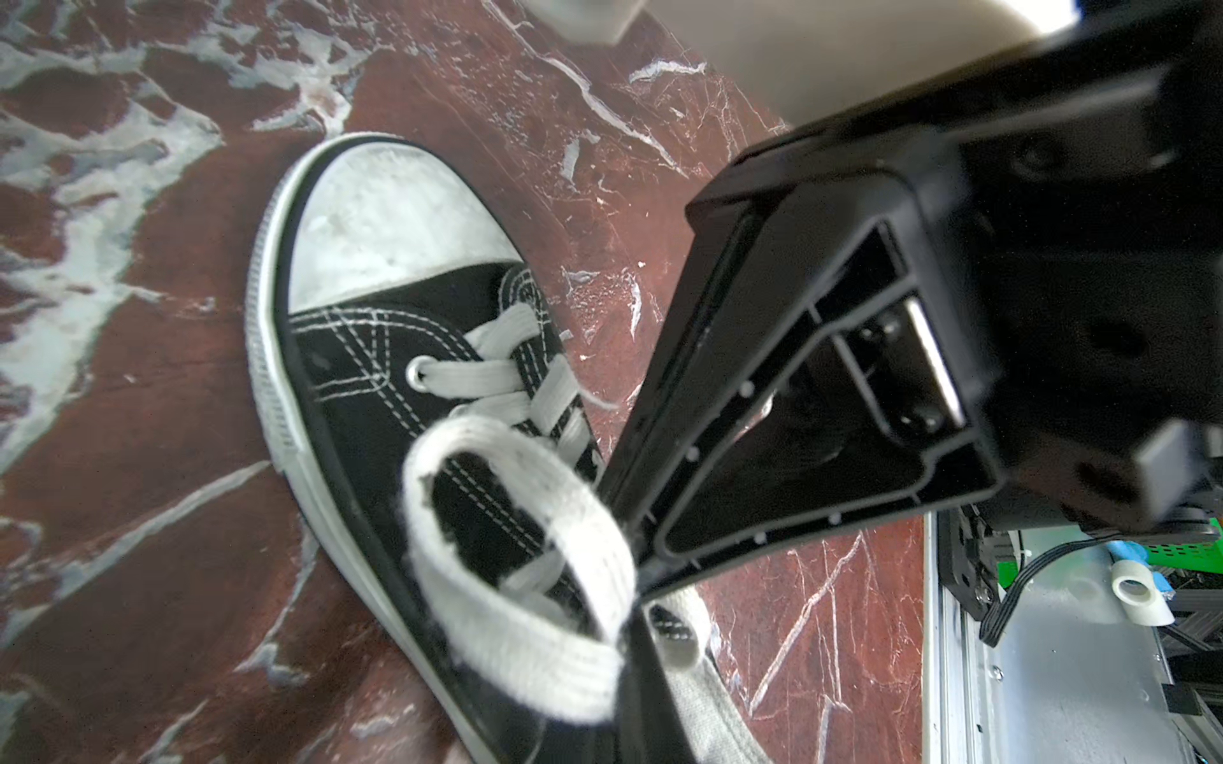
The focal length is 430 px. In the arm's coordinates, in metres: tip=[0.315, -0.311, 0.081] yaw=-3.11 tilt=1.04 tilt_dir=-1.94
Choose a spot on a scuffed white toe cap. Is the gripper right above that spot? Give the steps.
Scuffed white toe cap: at (390, 225)
Going straight down, the gripper lands at: (502, 614)
Gap right in the image ~ -0.060 m
Gap up in the image ~ 0.096 m
Image right, in the arm's axes = (cos(yaw), sin(yaw)) = (cos(-3.11), sin(-3.11)) = (-1.000, -0.032)
Image up, in the arm's axes = (-sin(yaw), cos(yaw)) = (0.032, -1.000)
Move = gap right * image right + gap up * image up = -0.060 * (-1.000, -0.032) + 0.096 * (0.032, -1.000) = (0.063, -0.094) m
Target = tip + move = (0.315, -0.311) + (0.063, -0.094) = (0.378, -0.405) m
Distance to move = sqrt(0.063**2 + (-0.094)**2) = 0.113 m
Lined up (within 0.02 m)? 0.113 >= 0.02, so no
